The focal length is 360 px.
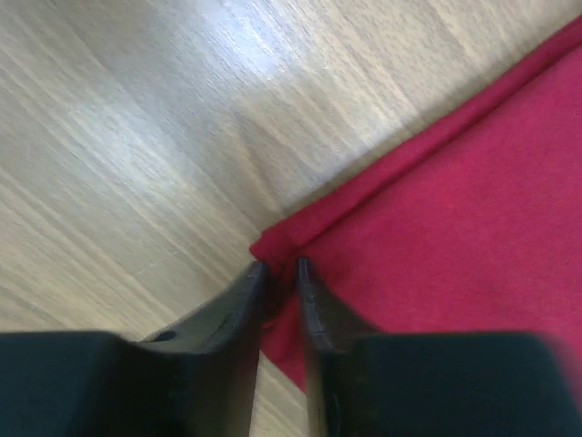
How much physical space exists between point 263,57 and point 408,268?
0.321 ft

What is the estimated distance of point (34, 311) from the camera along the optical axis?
155 millimetres

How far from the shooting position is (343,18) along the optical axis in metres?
0.128

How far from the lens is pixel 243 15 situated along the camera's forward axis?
126mm

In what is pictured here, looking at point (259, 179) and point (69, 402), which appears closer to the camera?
point (69, 402)

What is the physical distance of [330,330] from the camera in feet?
0.256

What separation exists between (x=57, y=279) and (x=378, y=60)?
6.19 inches

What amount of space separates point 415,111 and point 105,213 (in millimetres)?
129

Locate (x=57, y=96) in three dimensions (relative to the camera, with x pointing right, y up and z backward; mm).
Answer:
(-86, 46, -130)

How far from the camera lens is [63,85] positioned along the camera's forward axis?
0.129 m

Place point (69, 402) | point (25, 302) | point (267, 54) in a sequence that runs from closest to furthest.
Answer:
1. point (69, 402)
2. point (267, 54)
3. point (25, 302)

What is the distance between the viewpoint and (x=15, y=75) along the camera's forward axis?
127 mm

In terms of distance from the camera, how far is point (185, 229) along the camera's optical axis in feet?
0.485

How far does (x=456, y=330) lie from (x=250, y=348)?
10.2 cm

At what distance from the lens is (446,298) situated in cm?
14.8

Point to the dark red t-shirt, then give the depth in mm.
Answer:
[455,209], 138 mm

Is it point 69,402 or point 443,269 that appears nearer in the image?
point 69,402

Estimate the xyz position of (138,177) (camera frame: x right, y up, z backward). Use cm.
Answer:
(-6.0, 1.7, -14.0)
